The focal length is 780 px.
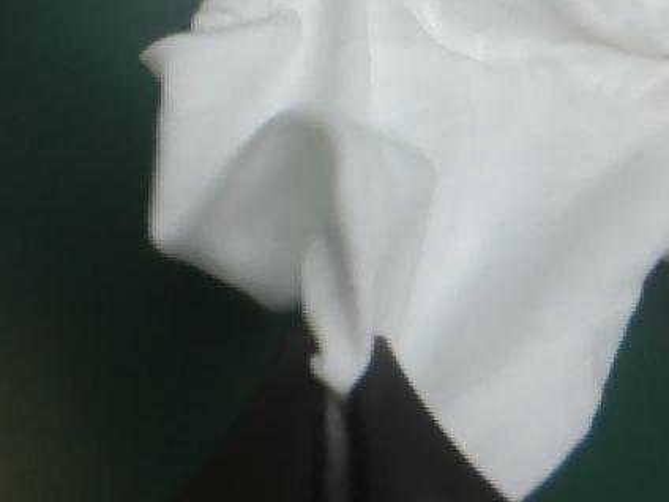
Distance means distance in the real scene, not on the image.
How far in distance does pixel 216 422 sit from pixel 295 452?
0.17 m

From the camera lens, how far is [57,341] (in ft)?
0.79

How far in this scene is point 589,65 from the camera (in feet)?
0.75

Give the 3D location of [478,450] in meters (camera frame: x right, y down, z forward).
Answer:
(0.033, 0.046, 0.186)

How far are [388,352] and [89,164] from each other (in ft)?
0.51

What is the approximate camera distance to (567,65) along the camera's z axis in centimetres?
22.7

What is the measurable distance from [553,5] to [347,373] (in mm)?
163

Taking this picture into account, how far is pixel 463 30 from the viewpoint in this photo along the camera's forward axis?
0.732 ft

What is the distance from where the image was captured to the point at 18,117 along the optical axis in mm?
230

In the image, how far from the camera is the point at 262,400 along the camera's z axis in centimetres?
9.7

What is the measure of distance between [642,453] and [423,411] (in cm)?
20.8

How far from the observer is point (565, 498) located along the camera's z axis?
0.886 feet

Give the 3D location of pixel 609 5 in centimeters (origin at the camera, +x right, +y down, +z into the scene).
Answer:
(8.1, -7.3, 22.7)

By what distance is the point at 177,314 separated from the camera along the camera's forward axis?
246 mm

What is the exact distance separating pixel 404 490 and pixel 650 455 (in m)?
0.22

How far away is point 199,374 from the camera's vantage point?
0.25m

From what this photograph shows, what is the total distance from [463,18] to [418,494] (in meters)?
0.17

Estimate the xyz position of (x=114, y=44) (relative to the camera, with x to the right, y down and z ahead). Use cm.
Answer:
(-6.6, -6.2, 23.0)
